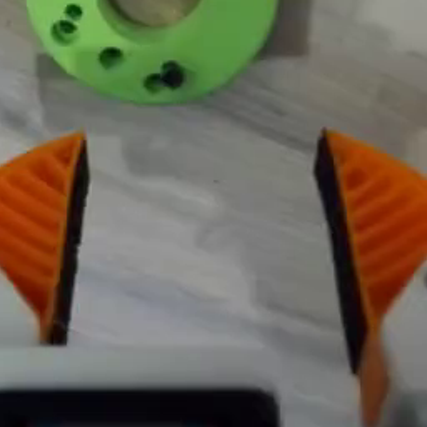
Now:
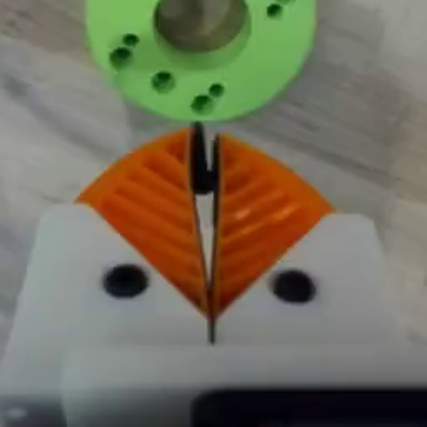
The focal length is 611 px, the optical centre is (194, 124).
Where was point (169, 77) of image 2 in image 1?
[118, 54]
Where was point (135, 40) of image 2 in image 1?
[79, 12]
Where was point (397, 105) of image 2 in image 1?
[373, 88]
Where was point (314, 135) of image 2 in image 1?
[283, 121]
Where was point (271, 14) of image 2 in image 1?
out of view
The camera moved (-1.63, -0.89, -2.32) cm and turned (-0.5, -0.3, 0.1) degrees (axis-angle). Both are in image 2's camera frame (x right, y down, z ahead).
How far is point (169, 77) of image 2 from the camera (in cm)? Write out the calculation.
Match in image 1: (118, 54)
Lens distortion: small
Without the rotation = (118, 54) rotated by (0.5, 0.3, -0.1) degrees = (121, 49)
Shift in x = 121 - 169 = -48 px
Pixels from centre = 121 - 194 = -73 px
Depth = (focal length * move right - pixels from centre * move ahead) / shift = (611 * (-1.63) - (-73) * (-2.32)) / (-48) = (-995.93 - 169.36) / (-48) = -1165.29 / (-48) = 24.3 cm
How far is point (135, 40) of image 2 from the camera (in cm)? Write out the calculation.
Match in image 1: (79, 12)
Lens distortion: small
Without the rotation = (79, 12) rotated by (0.5, 0.3, -0.1) degrees = (82, 7)
Shift in x = 82 - 135 = -53 px
Pixels from centre = 82 - 194 = -112 px
Depth = (focal length * move right - pixels from centre * move ahead) / shift = (611 * (-1.63) - (-112) * (-2.32)) / (-53) = (-995.93 - 259.84) / (-53) = -1255.77 / (-53) = 23.7 cm
